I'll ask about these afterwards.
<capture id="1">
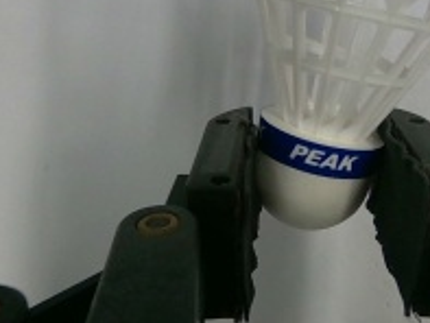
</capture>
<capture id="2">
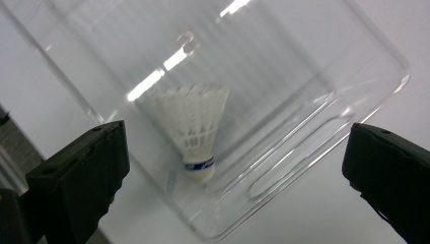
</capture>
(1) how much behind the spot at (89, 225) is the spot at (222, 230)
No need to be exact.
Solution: 14 centimetres.
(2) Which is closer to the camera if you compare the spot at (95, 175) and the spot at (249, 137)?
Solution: The spot at (95, 175).
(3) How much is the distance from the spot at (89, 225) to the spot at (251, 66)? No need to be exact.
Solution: 18 centimetres.
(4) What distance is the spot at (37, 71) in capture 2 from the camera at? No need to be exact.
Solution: 21 centimetres.
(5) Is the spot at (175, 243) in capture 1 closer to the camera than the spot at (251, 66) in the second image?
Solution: Yes.
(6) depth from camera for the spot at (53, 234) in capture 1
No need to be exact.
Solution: 17 centimetres.
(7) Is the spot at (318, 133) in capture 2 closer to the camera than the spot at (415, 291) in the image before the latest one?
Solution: No.
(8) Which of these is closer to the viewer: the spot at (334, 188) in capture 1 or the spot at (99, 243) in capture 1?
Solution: The spot at (334, 188) in capture 1.
